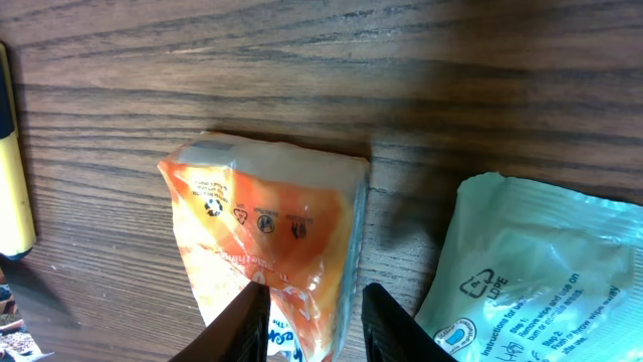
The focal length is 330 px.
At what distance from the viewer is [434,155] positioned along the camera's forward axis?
0.084 metres

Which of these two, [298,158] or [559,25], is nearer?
[559,25]

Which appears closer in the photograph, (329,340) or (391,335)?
(391,335)

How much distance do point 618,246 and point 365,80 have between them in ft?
0.221

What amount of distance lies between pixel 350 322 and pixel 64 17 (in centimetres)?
14.0

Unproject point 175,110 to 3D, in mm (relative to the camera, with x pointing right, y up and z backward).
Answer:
(-45, 22, -101)

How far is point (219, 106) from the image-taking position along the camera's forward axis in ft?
0.314

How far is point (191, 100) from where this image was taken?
0.320 feet

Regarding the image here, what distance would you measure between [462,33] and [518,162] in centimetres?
3.4

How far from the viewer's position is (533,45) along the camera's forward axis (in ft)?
0.218

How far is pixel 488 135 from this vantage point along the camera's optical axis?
78 mm

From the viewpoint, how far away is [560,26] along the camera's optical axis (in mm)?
64

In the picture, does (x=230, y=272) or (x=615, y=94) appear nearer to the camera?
(x=615, y=94)

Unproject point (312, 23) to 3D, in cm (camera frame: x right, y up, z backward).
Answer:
(-0.1, 3.7, -7.7)

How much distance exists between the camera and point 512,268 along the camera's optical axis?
0.246ft

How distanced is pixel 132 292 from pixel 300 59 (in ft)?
0.507

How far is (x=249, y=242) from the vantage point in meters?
0.088

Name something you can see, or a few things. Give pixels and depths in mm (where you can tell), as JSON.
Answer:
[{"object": "teal packet", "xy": [531, 272], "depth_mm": 74}, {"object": "orange packet", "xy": [267, 250], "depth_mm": 86}, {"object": "yellow highlighter", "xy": [12, 172]}]
